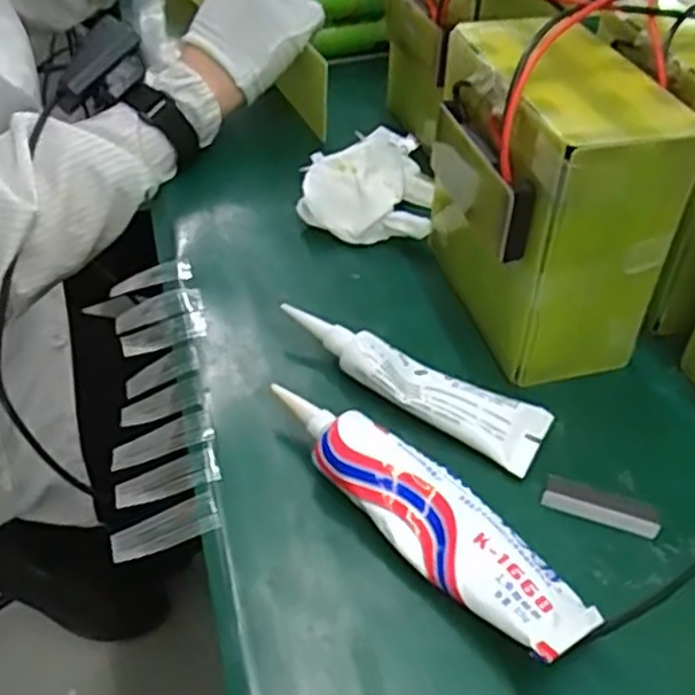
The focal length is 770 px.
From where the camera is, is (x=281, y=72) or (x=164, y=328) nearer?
(x=164, y=328)

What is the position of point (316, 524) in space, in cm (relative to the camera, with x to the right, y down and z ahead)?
(-1.4, 8.1, 35.7)

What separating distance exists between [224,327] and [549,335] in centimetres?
18.3

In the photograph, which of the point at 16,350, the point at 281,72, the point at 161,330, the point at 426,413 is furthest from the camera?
the point at 16,350

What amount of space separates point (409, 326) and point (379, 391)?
67 mm

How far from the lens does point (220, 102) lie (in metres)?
0.595

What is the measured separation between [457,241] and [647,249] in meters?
0.138

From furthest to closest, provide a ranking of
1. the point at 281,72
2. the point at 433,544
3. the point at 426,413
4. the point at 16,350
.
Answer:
1. the point at 16,350
2. the point at 281,72
3. the point at 426,413
4. the point at 433,544

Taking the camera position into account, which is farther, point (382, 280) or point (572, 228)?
point (382, 280)

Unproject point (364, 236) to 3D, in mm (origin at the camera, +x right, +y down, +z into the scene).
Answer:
(12, -75, 515)

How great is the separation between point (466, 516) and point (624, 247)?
151 mm

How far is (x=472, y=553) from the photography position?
0.317 meters

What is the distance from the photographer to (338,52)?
2.280 ft

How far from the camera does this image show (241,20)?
57.5cm

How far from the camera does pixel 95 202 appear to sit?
52.8 centimetres

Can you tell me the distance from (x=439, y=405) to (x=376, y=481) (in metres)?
0.064

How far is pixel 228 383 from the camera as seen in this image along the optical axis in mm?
418

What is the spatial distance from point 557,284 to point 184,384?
0.670 feet

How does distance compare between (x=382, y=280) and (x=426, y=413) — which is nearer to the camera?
(x=426, y=413)

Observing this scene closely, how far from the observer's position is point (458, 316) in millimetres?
467

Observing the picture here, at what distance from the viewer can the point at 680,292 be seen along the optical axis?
0.431 metres

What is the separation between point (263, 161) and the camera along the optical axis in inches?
24.58

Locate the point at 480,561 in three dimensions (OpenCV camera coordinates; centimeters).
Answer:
(5.4, 8.6, 31.3)
